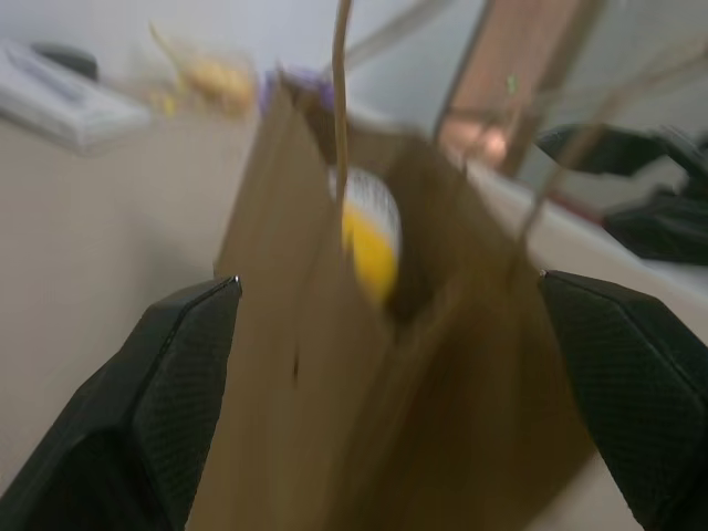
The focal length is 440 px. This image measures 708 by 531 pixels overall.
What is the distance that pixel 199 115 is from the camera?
549 mm

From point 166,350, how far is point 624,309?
74 millimetres

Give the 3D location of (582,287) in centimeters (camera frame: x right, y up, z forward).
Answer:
(4.5, -0.5, 8.6)

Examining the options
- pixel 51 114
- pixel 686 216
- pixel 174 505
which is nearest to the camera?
pixel 174 505

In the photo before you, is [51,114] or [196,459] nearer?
[196,459]

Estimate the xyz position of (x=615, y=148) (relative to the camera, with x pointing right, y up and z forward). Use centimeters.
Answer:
(15.2, 6.7, 25.2)

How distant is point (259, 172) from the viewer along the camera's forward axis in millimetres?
215

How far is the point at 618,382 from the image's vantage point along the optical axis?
0.073 m

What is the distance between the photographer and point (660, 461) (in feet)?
0.209

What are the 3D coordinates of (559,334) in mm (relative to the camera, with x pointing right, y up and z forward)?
(44, -15, 93)

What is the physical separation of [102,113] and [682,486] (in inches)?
19.52

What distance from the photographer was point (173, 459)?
6.4 centimetres

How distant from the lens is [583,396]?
0.084m

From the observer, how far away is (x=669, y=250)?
18.8 cm

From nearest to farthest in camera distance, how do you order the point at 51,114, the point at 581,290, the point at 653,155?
the point at 581,290 < the point at 653,155 < the point at 51,114

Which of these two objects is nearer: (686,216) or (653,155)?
(686,216)

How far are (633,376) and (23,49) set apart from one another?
1.970ft

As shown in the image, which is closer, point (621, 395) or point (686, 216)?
point (621, 395)

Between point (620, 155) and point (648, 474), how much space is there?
23.6 cm

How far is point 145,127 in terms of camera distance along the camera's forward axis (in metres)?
0.476

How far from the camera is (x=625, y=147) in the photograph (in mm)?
250

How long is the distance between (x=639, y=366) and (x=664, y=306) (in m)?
0.013

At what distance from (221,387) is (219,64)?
58.7cm
